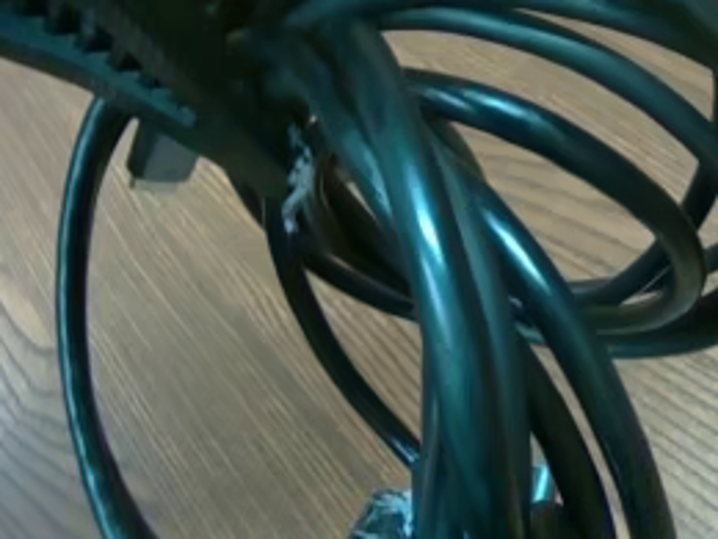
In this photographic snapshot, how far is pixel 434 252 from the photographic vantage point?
0.09 metres

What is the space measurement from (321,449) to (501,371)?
386mm

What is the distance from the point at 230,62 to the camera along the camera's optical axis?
119 millimetres

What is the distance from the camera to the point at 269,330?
0.52 m

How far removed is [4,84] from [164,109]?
0.67 m

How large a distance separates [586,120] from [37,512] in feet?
1.21

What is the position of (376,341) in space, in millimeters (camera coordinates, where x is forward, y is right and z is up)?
(487, 12, -38)

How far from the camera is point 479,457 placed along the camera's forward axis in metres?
0.08

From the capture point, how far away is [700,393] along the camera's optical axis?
1.334ft

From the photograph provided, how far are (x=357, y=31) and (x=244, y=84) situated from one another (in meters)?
0.02

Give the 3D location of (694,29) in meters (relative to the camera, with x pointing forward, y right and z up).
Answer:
(0.094, 0.037, 0.027)

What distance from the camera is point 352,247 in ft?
0.45

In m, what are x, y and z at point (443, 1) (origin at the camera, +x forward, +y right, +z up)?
(0.104, 0.010, 0.032)

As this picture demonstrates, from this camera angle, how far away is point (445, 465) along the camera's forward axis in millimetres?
83

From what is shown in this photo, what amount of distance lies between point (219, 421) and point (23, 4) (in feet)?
1.25

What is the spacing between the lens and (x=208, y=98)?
0.12m

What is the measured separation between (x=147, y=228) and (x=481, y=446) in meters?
0.53

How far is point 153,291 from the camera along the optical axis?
1.842 feet
